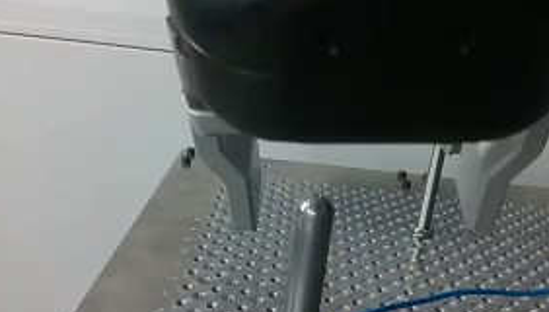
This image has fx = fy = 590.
Prompt: Say which is nearer to the lens: point (341, 178) or point (526, 283).
Response: point (526, 283)

Prompt: Say which is nearer to the lens: point (49, 207) or point (398, 158).
Response: point (398, 158)

Prompt: Say which is nearer to the lens: point (421, 299) or point (117, 10).
Response: point (421, 299)

